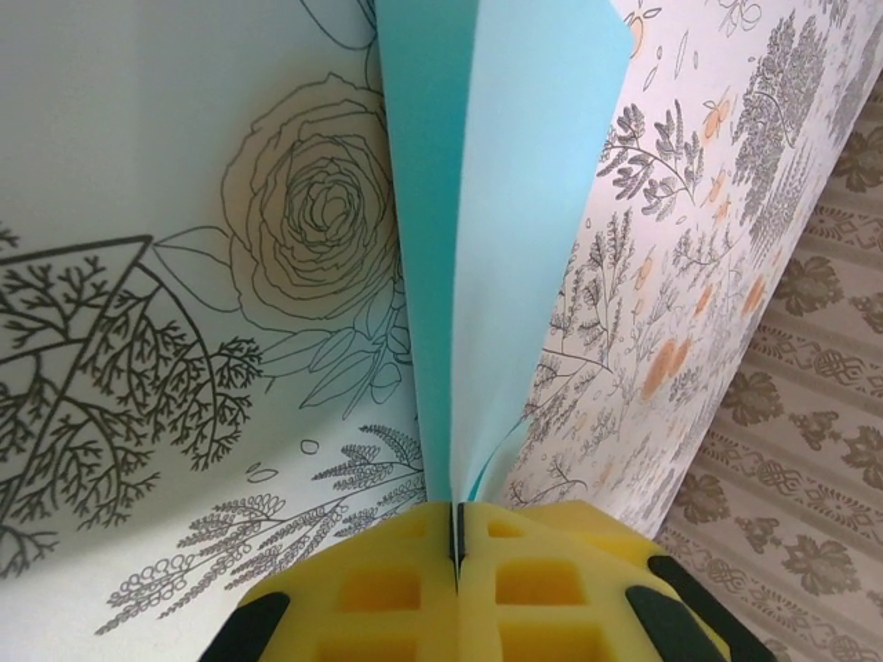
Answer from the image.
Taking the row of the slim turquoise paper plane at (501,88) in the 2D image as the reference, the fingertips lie below it.
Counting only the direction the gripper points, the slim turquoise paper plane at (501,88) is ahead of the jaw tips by 37 millimetres.
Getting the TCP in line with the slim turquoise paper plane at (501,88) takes 8 millimetres to the right and 69 millimetres up.
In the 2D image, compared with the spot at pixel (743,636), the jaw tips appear higher.
